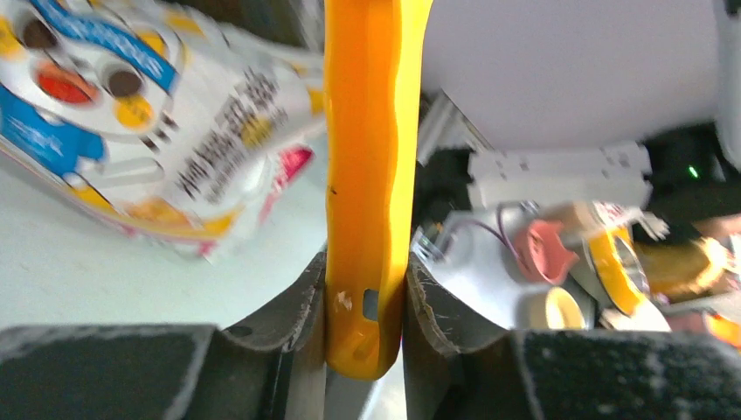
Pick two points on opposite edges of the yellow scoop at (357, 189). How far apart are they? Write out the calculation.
Actual size ~ 2.4 cm
Endpoints: (328, 189), (412, 189)
Size in pixels = 412 - 328 = 84 px
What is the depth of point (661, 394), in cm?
3.0
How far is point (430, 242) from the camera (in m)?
0.617
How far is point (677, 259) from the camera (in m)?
1.214
